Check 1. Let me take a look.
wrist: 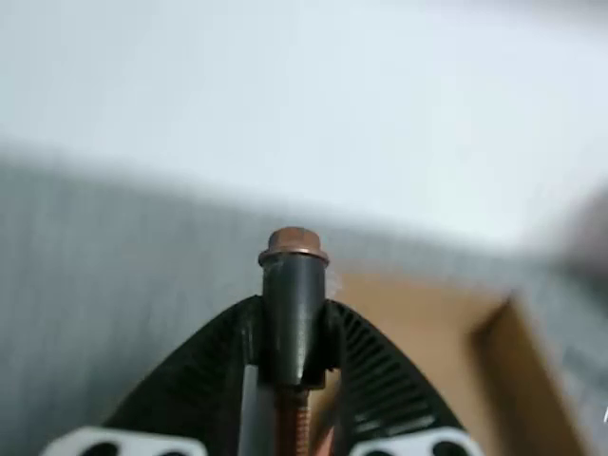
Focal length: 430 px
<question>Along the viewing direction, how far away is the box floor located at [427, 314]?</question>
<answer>I'd say 31.9 cm.</answer>
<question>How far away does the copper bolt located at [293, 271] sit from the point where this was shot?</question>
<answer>The camera is 12.5 cm from the copper bolt located at [293, 271].</answer>
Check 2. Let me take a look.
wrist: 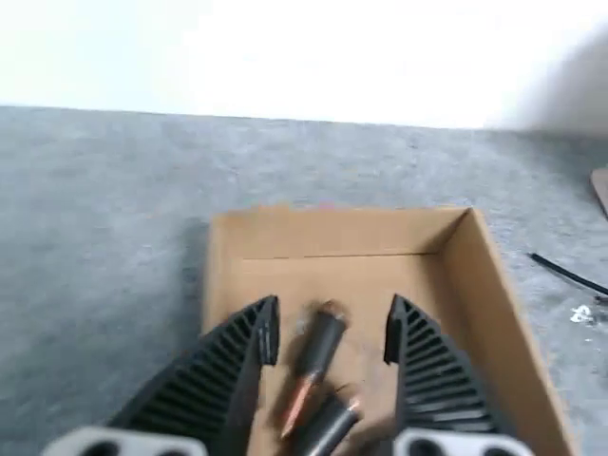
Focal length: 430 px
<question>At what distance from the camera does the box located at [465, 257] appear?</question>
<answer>That's 25.8 cm.</answer>
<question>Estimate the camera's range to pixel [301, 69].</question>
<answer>Looks like 32.6 cm.</answer>
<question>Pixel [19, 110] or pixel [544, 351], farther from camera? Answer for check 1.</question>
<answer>Pixel [19, 110] is deeper.</answer>
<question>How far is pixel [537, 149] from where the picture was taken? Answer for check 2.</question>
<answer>Looks like 37.4 cm.</answer>
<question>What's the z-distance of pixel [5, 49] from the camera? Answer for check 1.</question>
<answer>Its depth is about 37.4 cm.</answer>
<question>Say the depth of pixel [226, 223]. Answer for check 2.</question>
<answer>I'd say 22.8 cm.</answer>
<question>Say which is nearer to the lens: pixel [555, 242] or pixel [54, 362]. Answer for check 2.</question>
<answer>Looks like pixel [54, 362].</answer>
